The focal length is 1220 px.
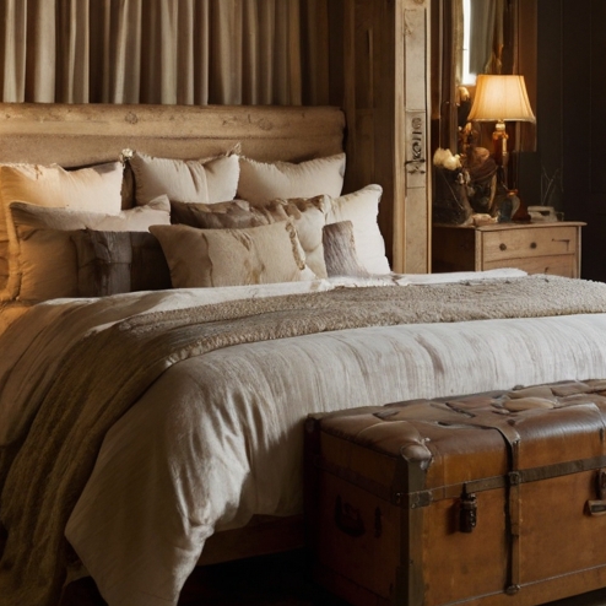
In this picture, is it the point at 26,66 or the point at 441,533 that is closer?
the point at 441,533

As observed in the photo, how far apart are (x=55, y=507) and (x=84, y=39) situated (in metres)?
2.71

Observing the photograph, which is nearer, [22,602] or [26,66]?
[22,602]

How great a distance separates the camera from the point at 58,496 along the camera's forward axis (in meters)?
3.27

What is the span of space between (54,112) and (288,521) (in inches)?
94.6

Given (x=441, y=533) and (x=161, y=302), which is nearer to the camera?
(x=441, y=533)

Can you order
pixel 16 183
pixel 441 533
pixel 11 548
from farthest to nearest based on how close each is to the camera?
pixel 16 183, pixel 11 548, pixel 441 533

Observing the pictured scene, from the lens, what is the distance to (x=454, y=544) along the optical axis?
3.00m

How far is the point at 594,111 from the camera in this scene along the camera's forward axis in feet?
23.3

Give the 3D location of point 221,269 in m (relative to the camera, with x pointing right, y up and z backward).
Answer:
(-0.29, 0.12, -4.36)

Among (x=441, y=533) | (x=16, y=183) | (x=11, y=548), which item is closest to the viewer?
(x=441, y=533)

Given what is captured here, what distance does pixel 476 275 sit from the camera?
15.6 ft

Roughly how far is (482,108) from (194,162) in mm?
1737

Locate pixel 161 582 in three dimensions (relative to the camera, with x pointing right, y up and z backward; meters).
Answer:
(-0.33, -0.65, -2.96)

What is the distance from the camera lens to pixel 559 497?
10.4 feet

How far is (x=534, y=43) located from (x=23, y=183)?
3.40 m

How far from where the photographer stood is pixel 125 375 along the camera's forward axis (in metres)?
3.28

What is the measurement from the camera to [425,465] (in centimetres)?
290

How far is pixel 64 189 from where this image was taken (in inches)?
188

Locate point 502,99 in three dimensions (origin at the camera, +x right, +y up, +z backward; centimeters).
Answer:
(103, 105, -626)

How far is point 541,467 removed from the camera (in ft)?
10.2

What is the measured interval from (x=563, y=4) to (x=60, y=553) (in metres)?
4.97

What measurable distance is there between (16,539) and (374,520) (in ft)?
3.59
